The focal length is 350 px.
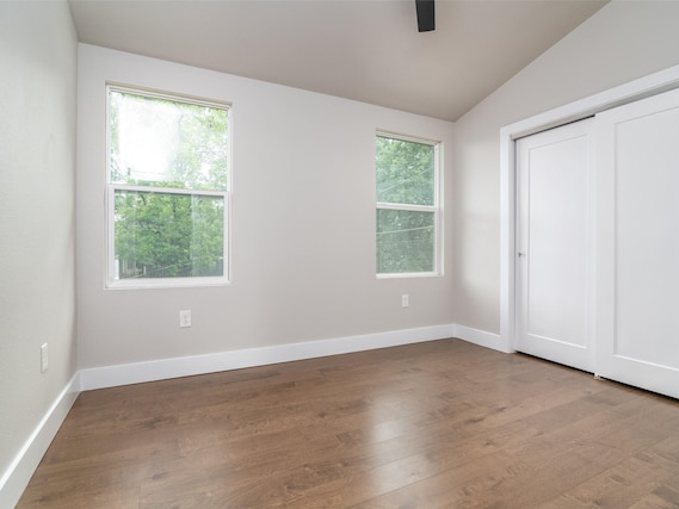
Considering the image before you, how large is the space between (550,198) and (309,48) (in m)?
2.39

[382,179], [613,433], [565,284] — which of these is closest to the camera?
[613,433]

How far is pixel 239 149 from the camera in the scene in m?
2.93

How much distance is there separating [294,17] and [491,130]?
7.11 feet

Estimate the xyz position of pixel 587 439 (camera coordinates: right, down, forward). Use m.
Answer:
(1.28, 0.95, 1.80)

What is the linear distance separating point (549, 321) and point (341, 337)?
1.88 meters

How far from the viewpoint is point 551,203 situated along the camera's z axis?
3.09 meters

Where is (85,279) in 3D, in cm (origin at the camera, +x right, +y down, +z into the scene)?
(-175, 17, 246)

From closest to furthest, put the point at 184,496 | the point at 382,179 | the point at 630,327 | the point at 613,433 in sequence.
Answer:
the point at 184,496, the point at 613,433, the point at 630,327, the point at 382,179

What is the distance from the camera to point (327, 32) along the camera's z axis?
2638 millimetres

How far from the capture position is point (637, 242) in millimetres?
2479

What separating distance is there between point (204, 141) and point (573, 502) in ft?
10.3

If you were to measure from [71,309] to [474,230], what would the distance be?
3.52m

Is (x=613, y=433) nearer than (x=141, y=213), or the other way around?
(x=613, y=433)

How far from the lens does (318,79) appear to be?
10.1ft

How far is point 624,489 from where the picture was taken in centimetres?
141

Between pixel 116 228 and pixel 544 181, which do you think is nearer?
pixel 116 228

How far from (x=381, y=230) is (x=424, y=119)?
1.31 metres

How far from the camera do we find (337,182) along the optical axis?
335 cm

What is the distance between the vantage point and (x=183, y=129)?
2.81 meters

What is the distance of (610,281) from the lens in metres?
2.63

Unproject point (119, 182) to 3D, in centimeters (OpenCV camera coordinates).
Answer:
(-160, -52, 260)

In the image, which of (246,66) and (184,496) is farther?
(246,66)
